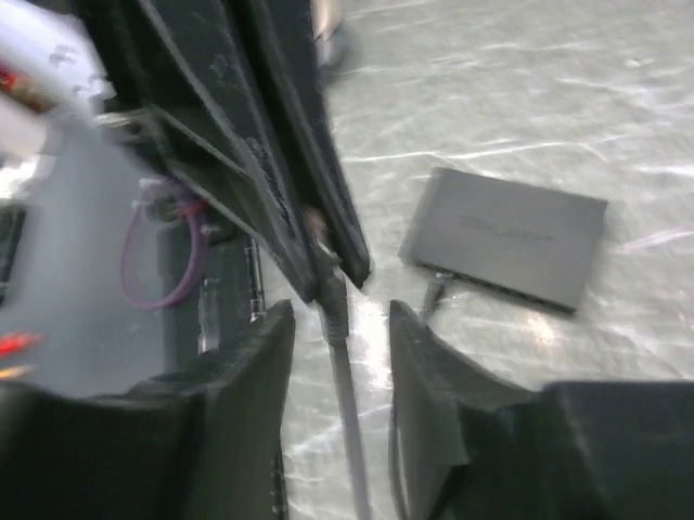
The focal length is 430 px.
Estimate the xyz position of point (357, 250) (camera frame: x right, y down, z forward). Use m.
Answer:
(0.001, -0.002, 0.121)

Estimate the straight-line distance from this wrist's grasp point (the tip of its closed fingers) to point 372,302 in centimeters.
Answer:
27.9

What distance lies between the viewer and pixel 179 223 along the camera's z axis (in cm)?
54.8

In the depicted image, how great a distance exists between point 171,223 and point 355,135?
10.34 inches

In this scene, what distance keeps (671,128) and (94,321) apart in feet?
2.211

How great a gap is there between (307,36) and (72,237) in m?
0.646

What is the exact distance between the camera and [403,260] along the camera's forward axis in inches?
16.94

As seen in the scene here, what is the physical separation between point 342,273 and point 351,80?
1.558 ft

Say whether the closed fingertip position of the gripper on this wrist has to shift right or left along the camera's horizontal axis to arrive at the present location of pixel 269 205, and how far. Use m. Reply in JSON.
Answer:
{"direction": "left", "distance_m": 0.017}

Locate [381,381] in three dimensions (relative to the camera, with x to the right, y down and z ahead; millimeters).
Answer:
(24, 115, 395)

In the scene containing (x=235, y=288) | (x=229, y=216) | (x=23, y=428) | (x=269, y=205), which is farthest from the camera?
(x=235, y=288)

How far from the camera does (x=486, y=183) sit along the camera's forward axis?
402mm

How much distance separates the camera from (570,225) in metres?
0.362

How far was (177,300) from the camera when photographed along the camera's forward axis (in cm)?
50.5

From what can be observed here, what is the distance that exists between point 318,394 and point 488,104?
1.155 ft

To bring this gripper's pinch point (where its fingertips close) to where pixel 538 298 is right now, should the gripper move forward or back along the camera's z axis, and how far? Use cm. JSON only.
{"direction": "forward", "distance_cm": 20.4}

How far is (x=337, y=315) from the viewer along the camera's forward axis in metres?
0.132

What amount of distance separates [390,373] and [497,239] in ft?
0.508

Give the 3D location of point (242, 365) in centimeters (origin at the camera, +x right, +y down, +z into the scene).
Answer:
(-2.3, 2.2, 8.8)

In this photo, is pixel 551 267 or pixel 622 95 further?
pixel 622 95

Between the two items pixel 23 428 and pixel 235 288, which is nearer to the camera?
pixel 23 428

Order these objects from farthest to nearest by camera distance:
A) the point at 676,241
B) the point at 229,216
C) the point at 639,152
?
the point at 639,152 → the point at 676,241 → the point at 229,216

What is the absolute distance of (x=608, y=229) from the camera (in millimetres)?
374

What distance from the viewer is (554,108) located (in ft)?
1.418

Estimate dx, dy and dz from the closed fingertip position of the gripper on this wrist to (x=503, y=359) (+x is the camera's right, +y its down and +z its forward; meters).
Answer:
(0.133, 0.069, 0.217)

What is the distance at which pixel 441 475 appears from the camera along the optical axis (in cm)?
6.1

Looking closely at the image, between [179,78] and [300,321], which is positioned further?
[300,321]
